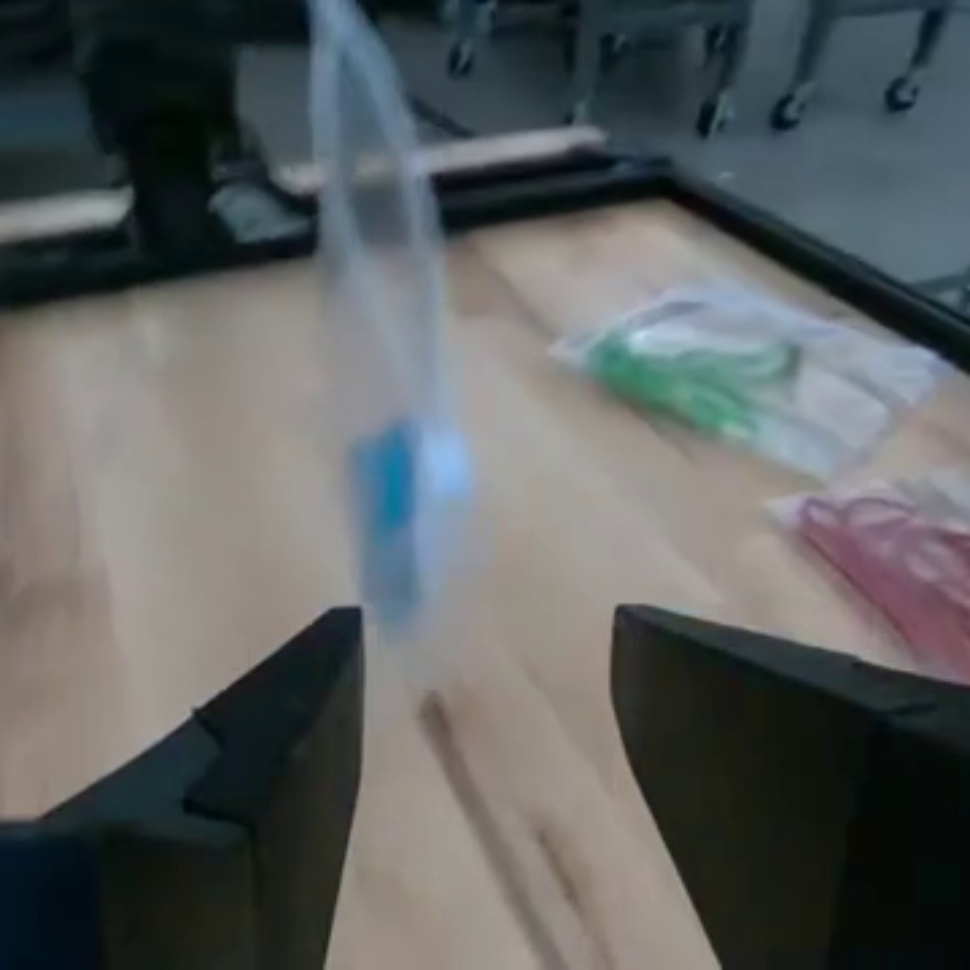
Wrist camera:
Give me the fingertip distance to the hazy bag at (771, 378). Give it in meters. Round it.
About 0.41 meters

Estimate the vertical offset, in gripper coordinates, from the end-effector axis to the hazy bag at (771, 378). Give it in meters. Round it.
Down: 0.05 meters

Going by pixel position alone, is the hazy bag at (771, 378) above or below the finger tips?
Above

